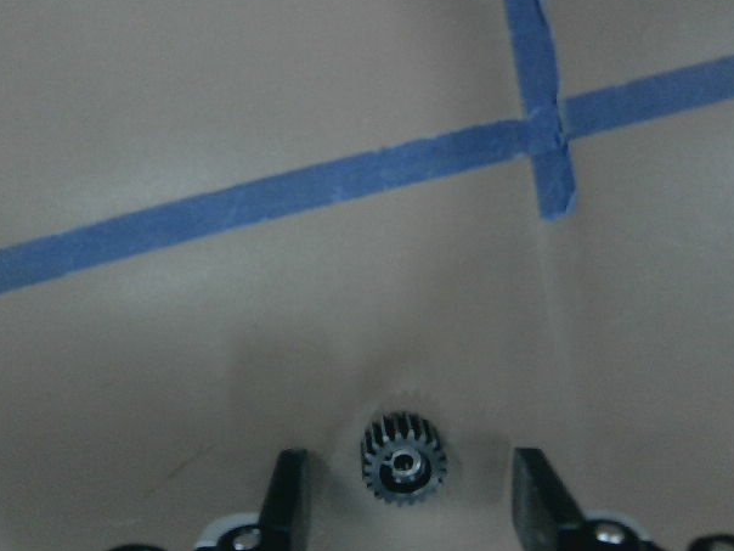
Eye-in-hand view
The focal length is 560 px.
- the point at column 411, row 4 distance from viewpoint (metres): 0.128
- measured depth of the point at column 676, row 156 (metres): 0.139
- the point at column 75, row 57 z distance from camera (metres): 0.126
